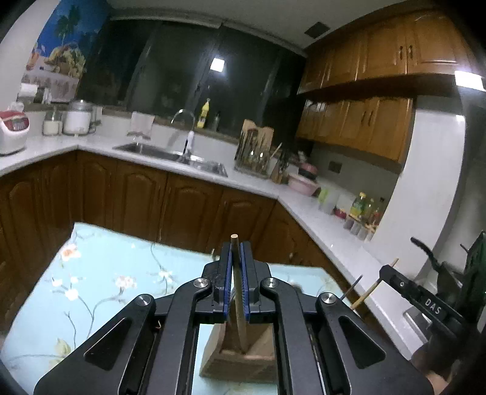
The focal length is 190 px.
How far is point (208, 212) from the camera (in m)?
1.21
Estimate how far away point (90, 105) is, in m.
1.09
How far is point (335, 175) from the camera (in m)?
1.46
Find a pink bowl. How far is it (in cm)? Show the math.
Location: (301, 184)
Endpoints: (288, 178), (315, 191)
Apparent size = √((315 − 288)² + (191 − 178)²) = 30 px
Real size ≈ 25.9 cm
Depth = focal length × real size ÷ apparent size = 190 × 25.9 ÷ 30 = 164.0 cm
